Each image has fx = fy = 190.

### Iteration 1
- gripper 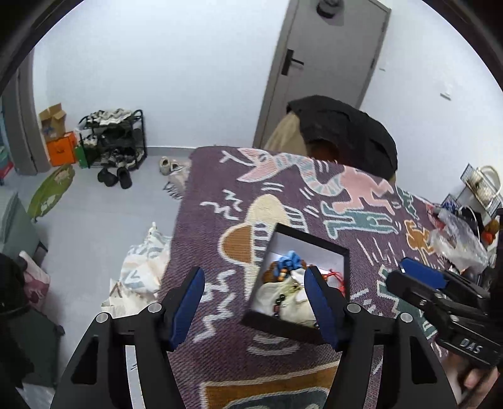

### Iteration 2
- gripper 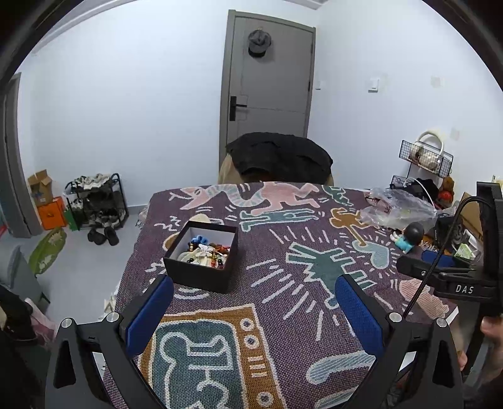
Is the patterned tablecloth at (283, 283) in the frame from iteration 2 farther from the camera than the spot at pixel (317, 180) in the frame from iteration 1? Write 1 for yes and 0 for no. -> 0
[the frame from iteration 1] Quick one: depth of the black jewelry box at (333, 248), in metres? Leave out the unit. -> 0.234
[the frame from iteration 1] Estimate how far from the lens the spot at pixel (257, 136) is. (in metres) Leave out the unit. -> 1.617
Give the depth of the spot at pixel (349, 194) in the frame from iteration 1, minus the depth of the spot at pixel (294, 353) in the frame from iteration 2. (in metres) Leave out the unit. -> 0.212
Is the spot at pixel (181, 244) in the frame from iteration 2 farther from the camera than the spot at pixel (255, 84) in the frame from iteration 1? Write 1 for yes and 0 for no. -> 0
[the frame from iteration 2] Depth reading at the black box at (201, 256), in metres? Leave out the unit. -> 0.325
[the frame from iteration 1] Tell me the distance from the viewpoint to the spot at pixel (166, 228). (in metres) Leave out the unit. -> 1.161
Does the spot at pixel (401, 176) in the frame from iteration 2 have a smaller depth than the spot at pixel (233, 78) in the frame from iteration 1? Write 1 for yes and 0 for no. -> 1
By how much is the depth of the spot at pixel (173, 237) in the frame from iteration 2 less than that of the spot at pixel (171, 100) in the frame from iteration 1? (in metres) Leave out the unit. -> 0.862
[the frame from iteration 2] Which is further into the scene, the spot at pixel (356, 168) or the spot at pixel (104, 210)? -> spot at pixel (104, 210)
